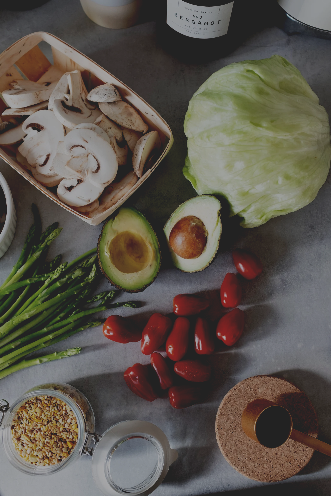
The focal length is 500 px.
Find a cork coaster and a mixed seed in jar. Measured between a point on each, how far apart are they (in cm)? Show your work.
Cork coaster: pixel (250, 449), depth ≈ 56.6 cm
Mixed seed in jar: pixel (44, 430), depth ≈ 55.1 cm
Difference in the image plane ≈ 23.0 cm
Depth difference = 56.6 − 55.1 = 1.5 cm
Total distance = √(difference in the image plane² + depth difference²) = √(23.0² + 1.5²) = 23.0 cm
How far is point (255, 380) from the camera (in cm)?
57.2
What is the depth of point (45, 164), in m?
0.550
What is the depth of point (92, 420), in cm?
56.9
